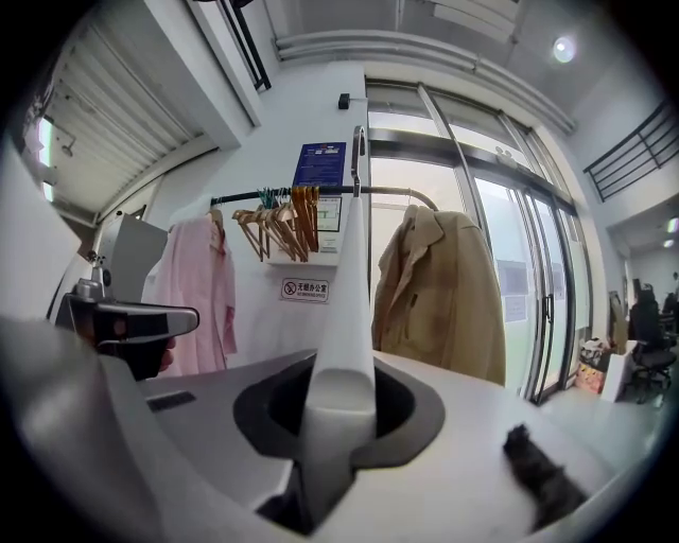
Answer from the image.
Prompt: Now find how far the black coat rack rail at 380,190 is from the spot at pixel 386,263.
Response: 0.248 m

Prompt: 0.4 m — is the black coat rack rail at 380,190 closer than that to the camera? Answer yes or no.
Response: no

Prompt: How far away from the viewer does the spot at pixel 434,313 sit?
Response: 0.300 m

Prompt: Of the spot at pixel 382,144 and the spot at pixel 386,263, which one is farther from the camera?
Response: the spot at pixel 382,144

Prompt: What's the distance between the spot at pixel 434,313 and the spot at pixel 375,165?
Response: 1.472 m

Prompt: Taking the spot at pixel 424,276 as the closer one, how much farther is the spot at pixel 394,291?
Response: 0.140 m

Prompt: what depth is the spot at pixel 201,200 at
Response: 0.517 m

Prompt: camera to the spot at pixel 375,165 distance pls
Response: 1.314 m

